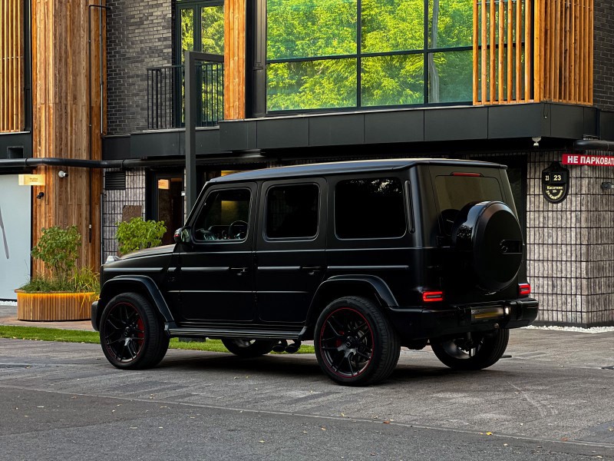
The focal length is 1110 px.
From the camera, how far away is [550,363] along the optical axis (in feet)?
40.7

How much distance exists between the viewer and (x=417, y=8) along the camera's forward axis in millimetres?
18109

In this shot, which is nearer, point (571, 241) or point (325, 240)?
point (325, 240)

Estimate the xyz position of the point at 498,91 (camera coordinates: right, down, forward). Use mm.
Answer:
(2913, -2119, 16844)

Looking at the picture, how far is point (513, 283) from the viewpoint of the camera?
34.6 ft

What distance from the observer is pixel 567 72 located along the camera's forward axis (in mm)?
16812

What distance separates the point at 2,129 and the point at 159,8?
4195 mm

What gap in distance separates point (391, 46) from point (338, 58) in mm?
1047

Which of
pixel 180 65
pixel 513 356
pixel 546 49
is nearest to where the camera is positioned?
pixel 513 356

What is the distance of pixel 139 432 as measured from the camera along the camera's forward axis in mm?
7871

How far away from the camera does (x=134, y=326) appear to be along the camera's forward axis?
11.7 metres

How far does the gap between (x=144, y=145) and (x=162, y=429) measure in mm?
14186

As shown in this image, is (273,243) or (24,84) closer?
(273,243)

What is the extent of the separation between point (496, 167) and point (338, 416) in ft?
11.1

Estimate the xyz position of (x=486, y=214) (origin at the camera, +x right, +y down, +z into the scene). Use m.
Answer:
(1.59, -0.14, 9.80)

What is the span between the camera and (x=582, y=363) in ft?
40.5

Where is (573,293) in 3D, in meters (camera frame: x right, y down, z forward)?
(4.09, 0.97, 16.98)

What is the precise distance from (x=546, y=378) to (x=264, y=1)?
11083mm

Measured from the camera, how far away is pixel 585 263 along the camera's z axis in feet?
55.4

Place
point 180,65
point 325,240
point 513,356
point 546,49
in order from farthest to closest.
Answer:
point 180,65, point 546,49, point 513,356, point 325,240

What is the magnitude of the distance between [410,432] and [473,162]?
11.2 feet

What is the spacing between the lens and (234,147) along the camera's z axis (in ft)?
63.7
